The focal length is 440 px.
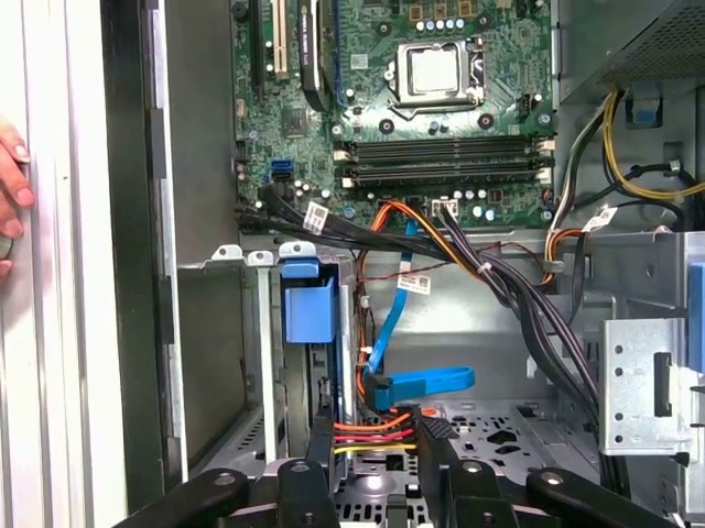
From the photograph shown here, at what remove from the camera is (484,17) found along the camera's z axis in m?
0.331

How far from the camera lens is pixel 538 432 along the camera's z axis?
0.312 m

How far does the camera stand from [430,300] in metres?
0.363

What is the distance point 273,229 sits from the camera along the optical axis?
301 mm

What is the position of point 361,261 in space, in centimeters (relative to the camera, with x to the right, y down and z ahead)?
(0.8, -0.6, 29.5)

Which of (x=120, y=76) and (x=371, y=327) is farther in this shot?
(x=371, y=327)

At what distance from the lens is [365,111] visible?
0.343 metres

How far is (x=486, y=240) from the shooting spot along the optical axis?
13.67 inches

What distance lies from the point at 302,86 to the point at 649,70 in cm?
22.3

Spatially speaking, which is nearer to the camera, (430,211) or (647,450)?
(647,450)

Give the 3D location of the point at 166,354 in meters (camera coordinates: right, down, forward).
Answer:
(-0.086, 0.040, 0.204)

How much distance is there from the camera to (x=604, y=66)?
0.272 meters

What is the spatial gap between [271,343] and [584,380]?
16.7 cm

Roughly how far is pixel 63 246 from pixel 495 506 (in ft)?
1.397

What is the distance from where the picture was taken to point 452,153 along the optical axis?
1.086 ft
